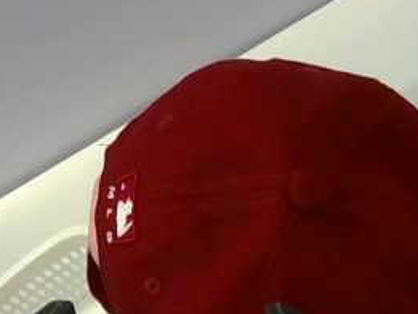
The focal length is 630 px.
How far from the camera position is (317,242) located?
0.239 meters

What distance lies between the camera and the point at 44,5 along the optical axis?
0.600 metres

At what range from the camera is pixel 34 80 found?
0.671m

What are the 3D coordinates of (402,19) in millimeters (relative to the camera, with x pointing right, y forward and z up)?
(160, 550, 113)

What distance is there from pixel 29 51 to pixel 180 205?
17.29 inches

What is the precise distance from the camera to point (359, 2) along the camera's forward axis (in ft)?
1.929

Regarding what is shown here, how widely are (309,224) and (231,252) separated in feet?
0.103

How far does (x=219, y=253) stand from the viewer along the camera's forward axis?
24.3 cm

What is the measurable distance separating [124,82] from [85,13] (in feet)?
0.316

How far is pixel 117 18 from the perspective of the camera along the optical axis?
2.030 ft

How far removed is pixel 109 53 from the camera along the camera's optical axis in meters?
0.651

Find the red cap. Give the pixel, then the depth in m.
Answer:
(301, 242), 0.237 m

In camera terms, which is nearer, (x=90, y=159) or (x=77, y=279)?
(x=77, y=279)

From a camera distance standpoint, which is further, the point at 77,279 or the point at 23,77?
the point at 23,77

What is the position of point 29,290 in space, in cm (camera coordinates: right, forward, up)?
(-17.1, 58.1, -12.7)

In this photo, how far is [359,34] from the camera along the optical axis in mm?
570

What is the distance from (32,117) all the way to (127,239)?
1.601ft

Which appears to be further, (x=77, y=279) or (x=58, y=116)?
(x=58, y=116)
